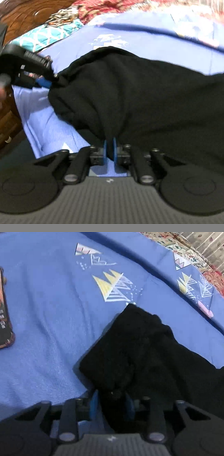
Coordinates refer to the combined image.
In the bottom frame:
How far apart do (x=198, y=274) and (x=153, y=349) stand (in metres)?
0.516

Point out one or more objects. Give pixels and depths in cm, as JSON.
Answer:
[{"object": "blue bedsheet", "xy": [36, 314], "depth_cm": 17.9}]

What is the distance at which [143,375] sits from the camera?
156 millimetres

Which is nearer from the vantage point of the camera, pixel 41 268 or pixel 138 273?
pixel 41 268

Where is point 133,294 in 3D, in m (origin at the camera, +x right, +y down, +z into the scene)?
(0.047, -0.108, 0.315)

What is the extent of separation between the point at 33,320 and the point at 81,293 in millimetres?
95

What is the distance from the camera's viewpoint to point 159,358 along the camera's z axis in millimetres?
175

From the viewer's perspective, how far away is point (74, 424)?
6.5 cm

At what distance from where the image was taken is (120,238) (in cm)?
44.0

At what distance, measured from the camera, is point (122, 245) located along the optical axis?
43.4cm

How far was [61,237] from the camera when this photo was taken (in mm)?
349

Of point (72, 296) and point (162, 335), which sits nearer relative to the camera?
point (162, 335)

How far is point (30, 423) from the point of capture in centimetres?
6.0

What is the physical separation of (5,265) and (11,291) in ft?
0.283

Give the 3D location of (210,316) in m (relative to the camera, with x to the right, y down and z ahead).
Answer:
(0.354, -0.107, 0.462)

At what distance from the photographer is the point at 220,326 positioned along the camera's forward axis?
0.471 m

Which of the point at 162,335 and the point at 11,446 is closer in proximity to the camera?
the point at 11,446

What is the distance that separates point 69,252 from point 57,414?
0.353 m
